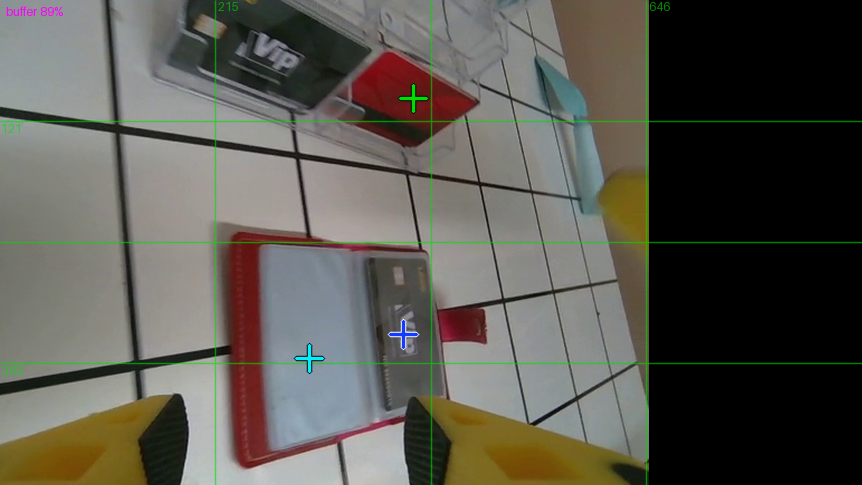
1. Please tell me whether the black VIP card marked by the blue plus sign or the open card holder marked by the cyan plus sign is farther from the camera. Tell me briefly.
That would be the black VIP card.
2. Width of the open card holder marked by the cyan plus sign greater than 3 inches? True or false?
True
